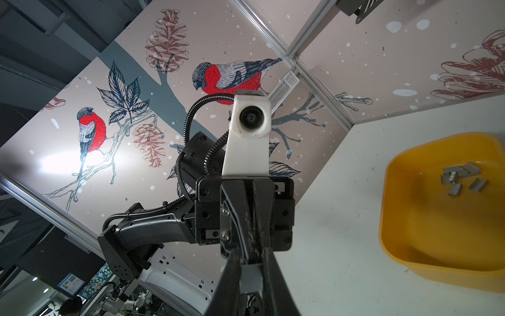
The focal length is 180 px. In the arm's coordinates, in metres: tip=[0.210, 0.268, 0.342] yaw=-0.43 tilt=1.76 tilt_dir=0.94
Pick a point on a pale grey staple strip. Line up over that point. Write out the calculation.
Pale grey staple strip: at (250, 273)
Where the gripper would land: (255, 261)
Offset right in the picture ≈ -0.004 m
Offset up in the picture ≈ -0.004 m
Picture right, in the arm's axes = (cos(yaw), sin(yaw)) = (cos(-0.43), sin(-0.43)) = (0.909, -0.417)
Picture up, in the arm's axes = (-sin(yaw), cos(yaw)) = (0.417, 0.909)
Move = offset right × picture right + offset up × picture up = -0.004 × (0.909, -0.417) + (-0.004) × (0.417, 0.909) = (-0.005, -0.002) m
New position = tip + move = (0.210, 0.268) + (-0.005, -0.002) = (0.205, 0.266) m
Distance to move = √((-0.005)² + (-0.002)²) = 0.005 m
Lined up before moving (within 0.02 m)? 0.005 < 0.02, so yes
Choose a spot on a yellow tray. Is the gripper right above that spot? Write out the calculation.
Yellow tray: at (437, 246)
Where the gripper would land: (255, 261)
Offset right in the picture ≈ 0.131 m
Offset up in the picture ≈ 0.181 m
Picture right, in the arm's axes = (cos(yaw), sin(yaw)) = (cos(-0.43), sin(-0.43)) = (0.909, -0.417)
Picture up, in the arm's axes = (-sin(yaw), cos(yaw)) = (0.417, 0.909)
Move = offset right × picture right + offset up × picture up = 0.131 × (0.909, -0.417) + 0.181 × (0.417, 0.909) = (0.195, 0.110) m
New position = tip + move = (0.210, 0.268) + (0.195, 0.110) = (0.405, 0.378) m
Distance to move = √(0.195² + 0.110²) = 0.224 m
Lined up (within 0.02 m)? 0.224 ≥ 0.02, so no
